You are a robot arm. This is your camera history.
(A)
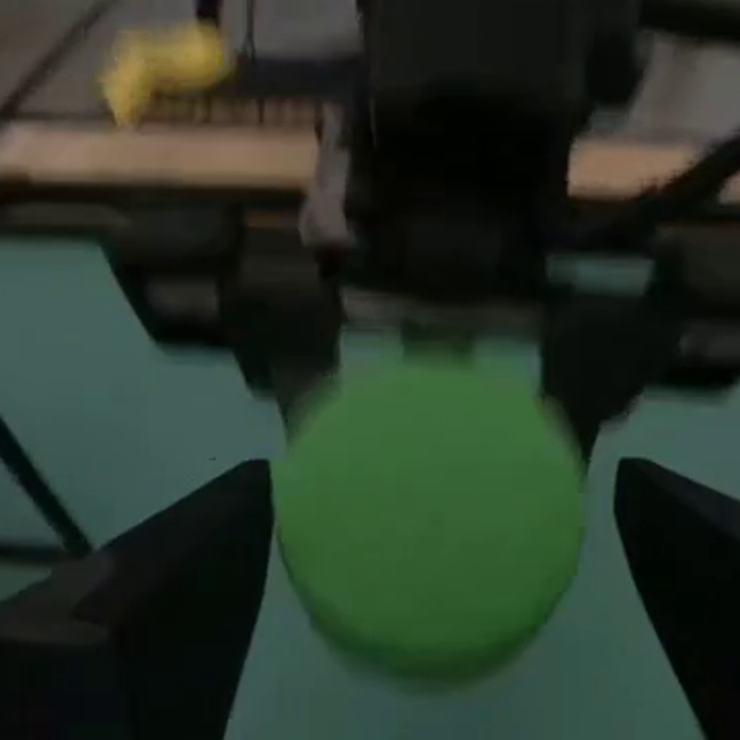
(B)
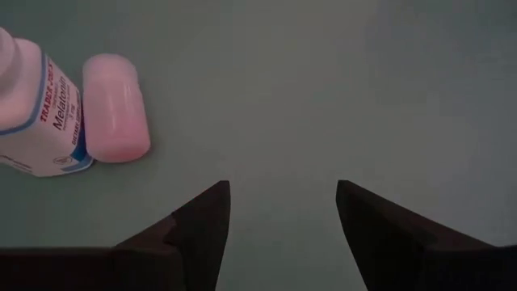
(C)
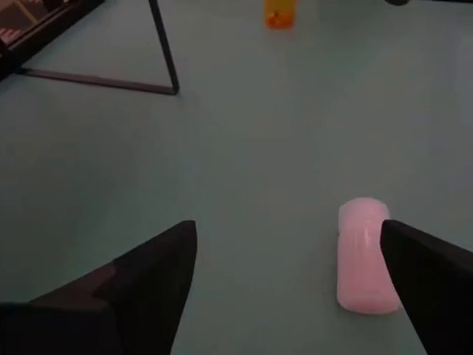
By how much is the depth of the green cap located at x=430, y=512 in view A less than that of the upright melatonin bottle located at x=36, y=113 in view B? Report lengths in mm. 26
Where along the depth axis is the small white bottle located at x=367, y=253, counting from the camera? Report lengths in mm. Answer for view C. 175
